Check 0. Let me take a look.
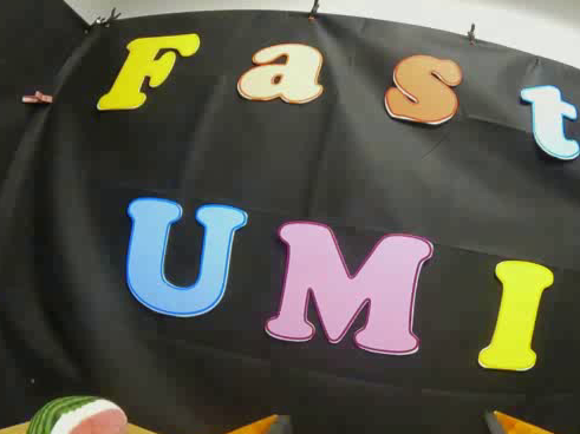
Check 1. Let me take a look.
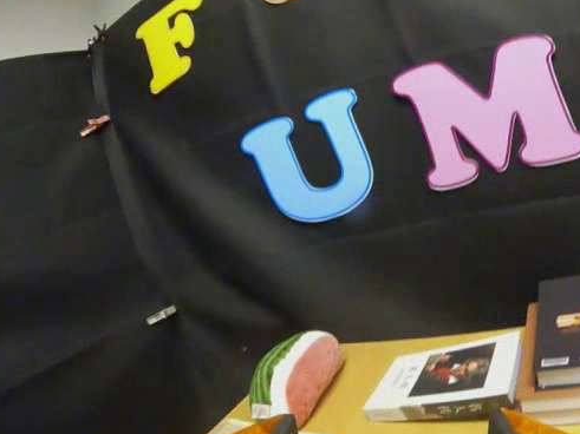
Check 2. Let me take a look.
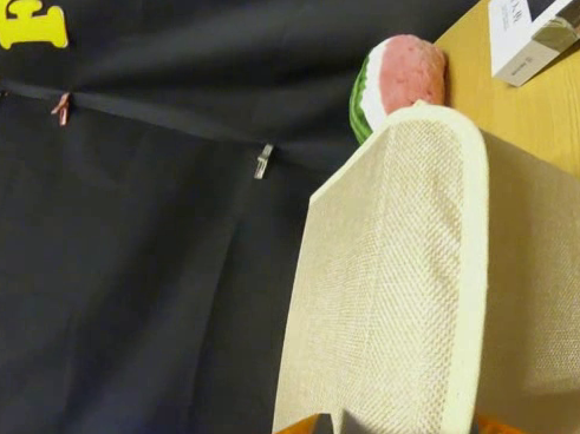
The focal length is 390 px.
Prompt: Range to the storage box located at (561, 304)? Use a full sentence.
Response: The storage box located at (561, 304) has a depth from the camera of 154 millimeters.

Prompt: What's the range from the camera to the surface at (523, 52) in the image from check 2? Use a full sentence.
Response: The distance from the camera to the surface at (523, 52) in the image from check 2 is 299 millimeters.

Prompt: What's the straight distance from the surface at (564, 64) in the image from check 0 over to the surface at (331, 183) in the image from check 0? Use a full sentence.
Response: The distance of the surface at (564, 64) in the image from check 0 from the surface at (331, 183) in the image from check 0 is about 904 millimeters.

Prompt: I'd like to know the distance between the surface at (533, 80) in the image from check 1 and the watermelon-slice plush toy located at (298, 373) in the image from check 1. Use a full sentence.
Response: distance from the surface at (533, 80) in the image from check 1 to the watermelon-slice plush toy located at (298, 373) in the image from check 1 is roughly 816 millimeters

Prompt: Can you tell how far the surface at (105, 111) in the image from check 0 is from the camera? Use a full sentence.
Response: The camera depth at the surface at (105, 111) in the image from check 0 is 1156 millimeters.

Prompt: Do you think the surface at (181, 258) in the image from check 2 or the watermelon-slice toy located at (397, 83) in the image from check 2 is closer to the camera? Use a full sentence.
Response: Measured from the camera, the closer of the surface at (181, 258) in the image from check 2 and the watermelon-slice toy located at (397, 83) in the image from check 2 is the watermelon-slice toy located at (397, 83) in the image from check 2.

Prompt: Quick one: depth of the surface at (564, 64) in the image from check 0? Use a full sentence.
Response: The surface at (564, 64) in the image from check 0 lies at roughly 943 millimeters from the camera.

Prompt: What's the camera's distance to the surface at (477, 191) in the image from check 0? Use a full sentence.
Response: Along the camera's viewing axis, the surface at (477, 191) in the image from check 0 is 876 millimeters out.

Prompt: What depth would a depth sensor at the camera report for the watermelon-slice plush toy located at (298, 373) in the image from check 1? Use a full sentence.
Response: The range from the camera to the watermelon-slice plush toy located at (298, 373) in the image from check 1 is 690 millimeters.

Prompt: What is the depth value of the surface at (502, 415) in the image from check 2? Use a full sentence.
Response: The surface at (502, 415) in the image from check 2 has a depth from the camera of 129 millimeters.

